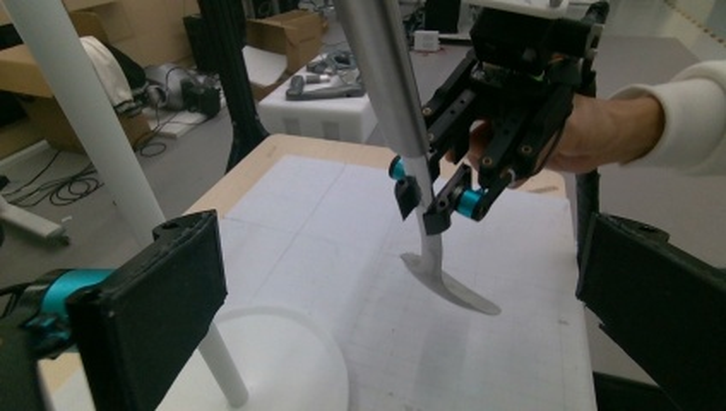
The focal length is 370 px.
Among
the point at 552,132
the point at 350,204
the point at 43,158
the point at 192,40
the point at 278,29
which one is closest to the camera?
the point at 552,132

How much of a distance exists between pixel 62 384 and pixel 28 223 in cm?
151.3

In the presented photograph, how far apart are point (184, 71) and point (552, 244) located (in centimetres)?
249.8

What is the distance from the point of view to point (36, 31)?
0.14 metres

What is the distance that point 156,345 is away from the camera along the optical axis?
0.06 m

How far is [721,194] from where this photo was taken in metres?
1.55

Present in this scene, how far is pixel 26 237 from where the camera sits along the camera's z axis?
152.6cm

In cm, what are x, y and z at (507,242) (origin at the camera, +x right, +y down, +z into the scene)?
(19.8, 5.0, 50.8)

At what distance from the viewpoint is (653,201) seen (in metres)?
1.53

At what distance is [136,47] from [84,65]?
304.5 cm

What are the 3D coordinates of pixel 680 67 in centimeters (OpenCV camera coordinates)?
(231.5, -100.7, 269.1)

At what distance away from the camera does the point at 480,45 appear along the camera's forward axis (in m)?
0.21

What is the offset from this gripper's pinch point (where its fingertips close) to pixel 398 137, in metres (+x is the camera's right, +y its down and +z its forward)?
(0.006, -0.037, 0.048)

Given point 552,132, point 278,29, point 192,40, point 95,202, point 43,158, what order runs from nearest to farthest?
point 552,132 < point 95,202 < point 43,158 < point 278,29 < point 192,40

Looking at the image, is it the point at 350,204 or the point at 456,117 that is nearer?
the point at 456,117

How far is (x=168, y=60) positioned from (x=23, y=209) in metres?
1.79

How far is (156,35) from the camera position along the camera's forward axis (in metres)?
2.75

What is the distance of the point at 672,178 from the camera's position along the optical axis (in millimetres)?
1648

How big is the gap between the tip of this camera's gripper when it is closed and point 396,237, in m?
0.41

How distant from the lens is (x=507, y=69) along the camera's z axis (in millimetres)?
222

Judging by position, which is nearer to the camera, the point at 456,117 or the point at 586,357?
the point at 456,117

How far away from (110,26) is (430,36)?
91.76 inches

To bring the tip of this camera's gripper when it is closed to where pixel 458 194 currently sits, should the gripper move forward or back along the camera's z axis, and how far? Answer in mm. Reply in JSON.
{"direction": "forward", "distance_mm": 88}

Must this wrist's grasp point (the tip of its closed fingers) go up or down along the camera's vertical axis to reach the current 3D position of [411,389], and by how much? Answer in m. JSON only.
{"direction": "down", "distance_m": 0.171}

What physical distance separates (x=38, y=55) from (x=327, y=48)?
9.982 feet

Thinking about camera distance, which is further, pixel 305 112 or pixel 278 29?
pixel 278 29

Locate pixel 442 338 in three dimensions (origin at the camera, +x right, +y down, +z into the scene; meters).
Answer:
(0.086, 0.143, 0.400)
